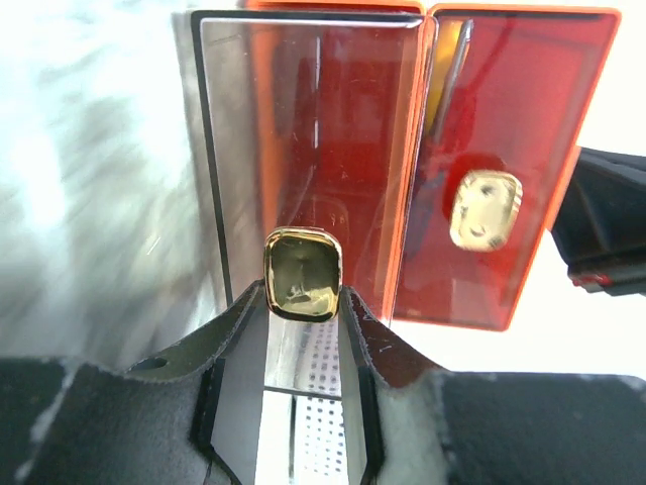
(1) Straight-line distance, the surface at (143, 225) to the surface at (180, 199) in centimetres?
Solution: They're about 2.2 centimeters apart.
(2) quick q: the surface at (469, 276) farther from cam than the surface at (143, 225)? Answer yes or no.
Solution: Yes.
(3) For the surface at (60, 224) and the surface at (301, 138), whose distance to the camera is larger?
Solution: It's the surface at (301, 138).
(4) Tell me which of the surface at (331, 44) and the surface at (180, 199) sits nearer to the lens.
Solution: The surface at (180, 199).
(5) how far is the surface at (463, 97) from the surface at (331, 44) in real life
Measure in centimetres.
Solution: Estimated: 5.9 centimeters.
(6) From where this photo was taken, how far away is the surface at (463, 97) in centimetres?
Solution: It's 16.4 centimeters away.
